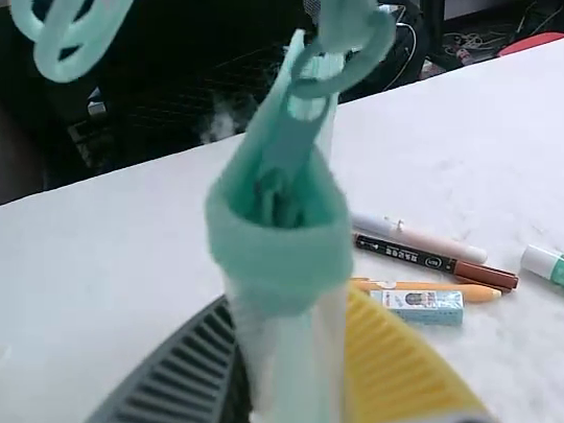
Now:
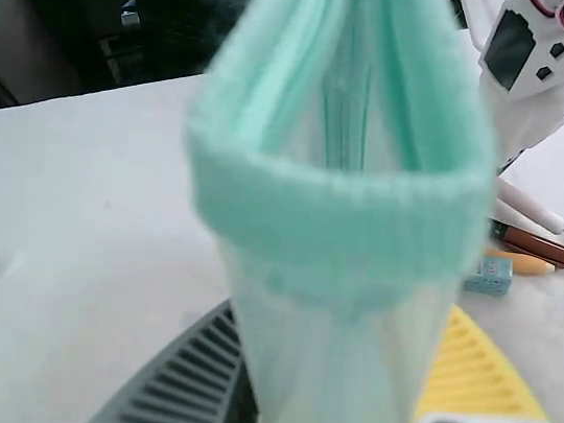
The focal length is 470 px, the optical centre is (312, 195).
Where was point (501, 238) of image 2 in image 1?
[453, 272]
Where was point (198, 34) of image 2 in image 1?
[163, 115]
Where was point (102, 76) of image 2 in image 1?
[72, 160]
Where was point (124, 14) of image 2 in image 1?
[91, 104]
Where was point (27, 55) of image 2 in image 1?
out of view
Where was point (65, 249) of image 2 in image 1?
[53, 336]
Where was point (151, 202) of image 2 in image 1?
[131, 280]
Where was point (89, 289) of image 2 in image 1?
[79, 372]
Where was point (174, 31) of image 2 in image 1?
[140, 115]
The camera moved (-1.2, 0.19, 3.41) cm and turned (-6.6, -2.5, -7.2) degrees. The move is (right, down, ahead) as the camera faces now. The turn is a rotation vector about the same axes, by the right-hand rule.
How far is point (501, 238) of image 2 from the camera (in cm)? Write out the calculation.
Match in image 1: (453, 272)
Lens distortion: small
With the camera's turn undone = (453, 272) rotated by (6.6, 2.5, 7.2) degrees = (466, 236)
Shift in x = 466 - 501 = -35 px
Pixels from centre = 466 - 312 = 154 px
Depth = (focal length * move right - pixels from centre * move ahead) / shift = (470 * (-1.2) - 154 * 3.41) / (-35) = (-564 - 525.14) / (-35) = -1089.14 / (-35) = 31.1 cm
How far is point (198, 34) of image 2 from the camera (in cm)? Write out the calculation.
Match in image 1: (163, 115)
Lens distortion: small
With the camera's turn undone = (163, 115) rotated by (6.6, 2.5, 7.2) degrees = (196, 42)
Shift in y = 42 - 34 = 8 px, too small to triangulate
Depth by eye ≈ 75.7 cm
